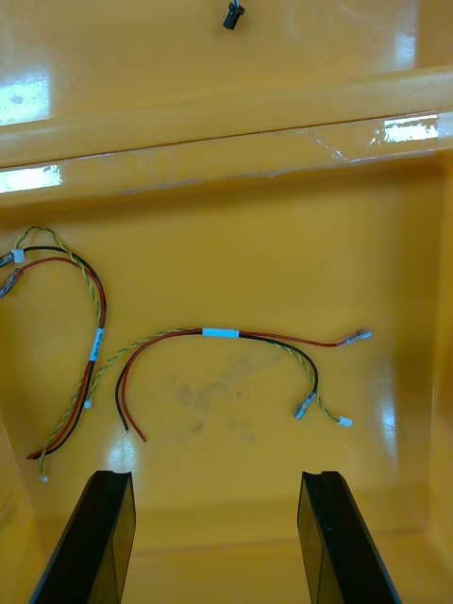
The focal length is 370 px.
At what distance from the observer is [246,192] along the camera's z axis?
0.703 ft

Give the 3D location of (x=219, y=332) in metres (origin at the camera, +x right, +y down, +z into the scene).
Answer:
(0.001, 0.020, 0.239)

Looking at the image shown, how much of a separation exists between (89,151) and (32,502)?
0.266 metres

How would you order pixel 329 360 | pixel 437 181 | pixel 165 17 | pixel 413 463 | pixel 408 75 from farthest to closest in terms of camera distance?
pixel 413 463, pixel 329 360, pixel 437 181, pixel 165 17, pixel 408 75

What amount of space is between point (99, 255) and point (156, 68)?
10.7 cm

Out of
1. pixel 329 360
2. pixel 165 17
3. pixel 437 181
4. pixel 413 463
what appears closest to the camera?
pixel 165 17

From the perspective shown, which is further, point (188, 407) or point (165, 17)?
point (188, 407)

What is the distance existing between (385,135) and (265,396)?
0.562 ft

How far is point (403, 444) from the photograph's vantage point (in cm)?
26.2

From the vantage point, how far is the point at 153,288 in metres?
0.231

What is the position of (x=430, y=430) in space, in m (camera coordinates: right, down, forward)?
(0.149, 0.091, 0.259)

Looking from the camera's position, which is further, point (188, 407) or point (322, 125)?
point (188, 407)

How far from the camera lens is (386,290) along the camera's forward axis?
0.755 feet

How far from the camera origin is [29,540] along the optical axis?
0.277 meters

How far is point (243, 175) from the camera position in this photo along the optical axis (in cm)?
15.2

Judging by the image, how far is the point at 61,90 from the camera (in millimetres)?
199

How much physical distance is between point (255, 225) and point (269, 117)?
0.080 m

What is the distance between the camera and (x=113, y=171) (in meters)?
0.151

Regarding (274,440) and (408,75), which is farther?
(274,440)

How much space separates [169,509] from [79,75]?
293 mm

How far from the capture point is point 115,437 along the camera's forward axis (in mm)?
262

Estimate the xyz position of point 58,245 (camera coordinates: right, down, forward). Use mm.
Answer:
(-96, -34, 223)

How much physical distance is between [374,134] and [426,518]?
11.05 inches
